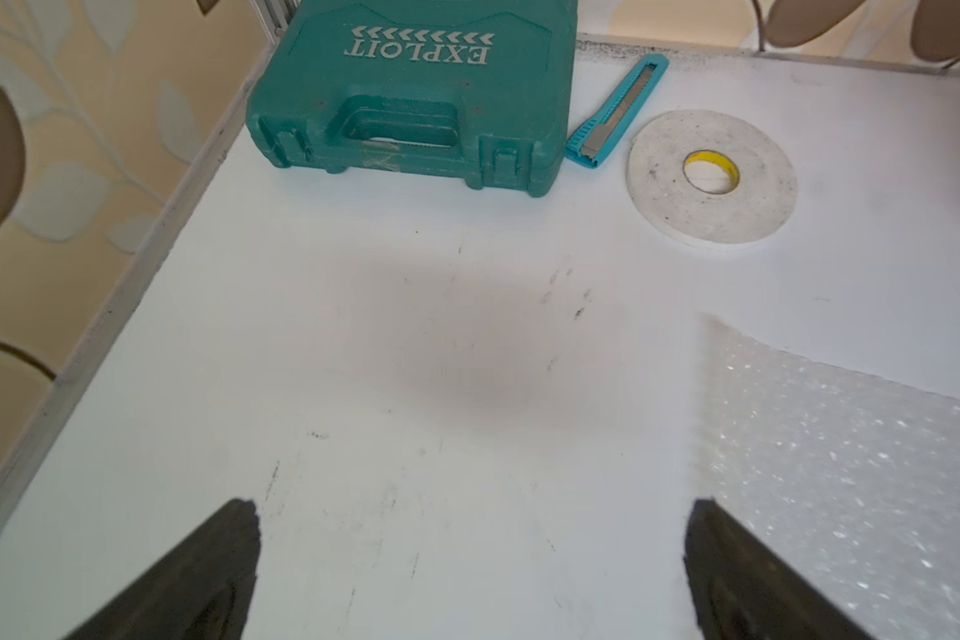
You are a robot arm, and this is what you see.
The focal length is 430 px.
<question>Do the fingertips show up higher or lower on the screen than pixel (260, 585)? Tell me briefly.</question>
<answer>The fingertips are higher in the image.</answer>
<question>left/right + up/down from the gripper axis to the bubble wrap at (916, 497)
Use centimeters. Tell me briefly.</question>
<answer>You'd move 24.3 cm right and 11.8 cm down.</answer>
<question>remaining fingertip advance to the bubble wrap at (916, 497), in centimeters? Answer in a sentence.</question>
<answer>The axial distance from the jaws to the bubble wrap at (916, 497) is 9.5 cm.</answer>
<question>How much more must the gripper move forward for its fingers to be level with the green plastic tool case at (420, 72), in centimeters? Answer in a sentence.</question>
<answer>In the gripper's forward direction, the gap from the tips to the green plastic tool case at (420, 72) measures 30.1 cm.</answer>
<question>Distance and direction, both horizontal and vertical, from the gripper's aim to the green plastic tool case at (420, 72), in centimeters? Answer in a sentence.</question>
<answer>The end effector points straight at the green plastic tool case at (420, 72) after shifting 4.0 cm left and 7.0 cm up.</answer>
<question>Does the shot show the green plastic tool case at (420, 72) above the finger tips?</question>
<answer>Yes.</answer>
